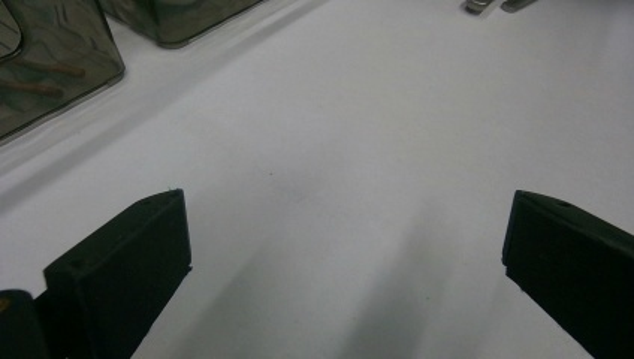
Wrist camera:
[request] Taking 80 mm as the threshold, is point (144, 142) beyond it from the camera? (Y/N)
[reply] Y.
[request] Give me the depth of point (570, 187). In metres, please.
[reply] 0.166 m.
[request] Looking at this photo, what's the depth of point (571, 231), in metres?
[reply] 0.066 m.
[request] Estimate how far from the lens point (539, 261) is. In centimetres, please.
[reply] 7.3 cm.
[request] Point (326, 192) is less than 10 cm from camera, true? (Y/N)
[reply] N.
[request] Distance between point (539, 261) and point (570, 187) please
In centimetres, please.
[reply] 12.4 cm.
